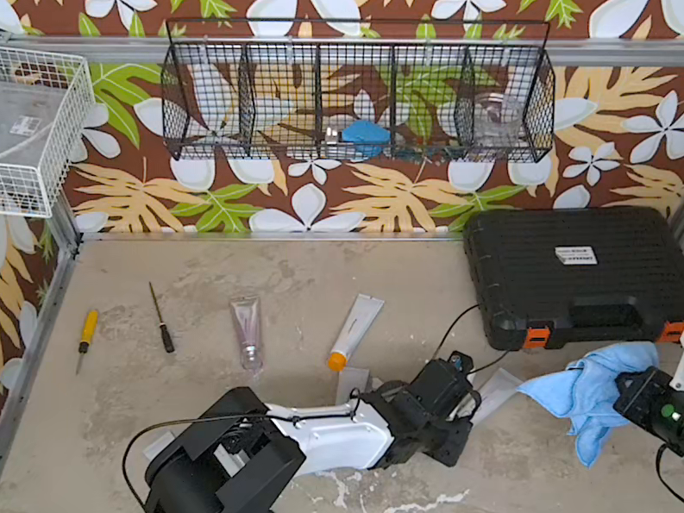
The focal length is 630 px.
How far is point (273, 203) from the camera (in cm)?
121.4
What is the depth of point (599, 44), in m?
0.956
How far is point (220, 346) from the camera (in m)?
1.075
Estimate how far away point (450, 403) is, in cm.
77.0
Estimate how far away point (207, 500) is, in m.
0.524
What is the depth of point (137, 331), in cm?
109.4
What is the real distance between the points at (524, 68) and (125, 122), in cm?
65.6
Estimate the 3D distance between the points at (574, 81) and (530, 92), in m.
0.085
